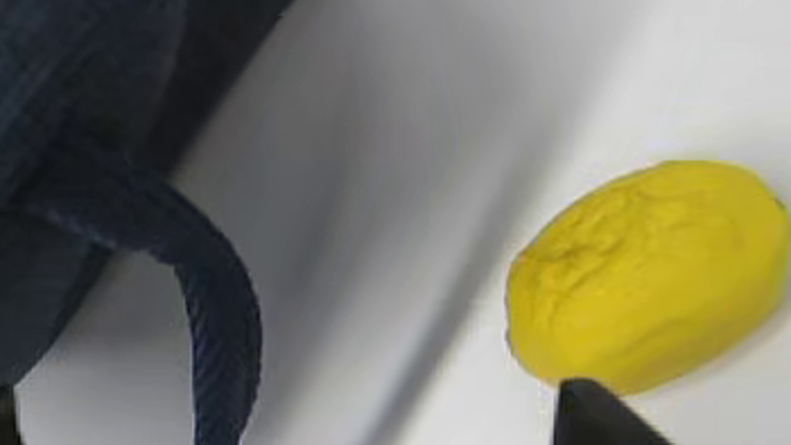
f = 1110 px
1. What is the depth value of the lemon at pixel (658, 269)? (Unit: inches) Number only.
9.6
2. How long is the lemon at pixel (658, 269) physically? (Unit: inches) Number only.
2.7
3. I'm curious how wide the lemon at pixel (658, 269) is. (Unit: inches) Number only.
1.8
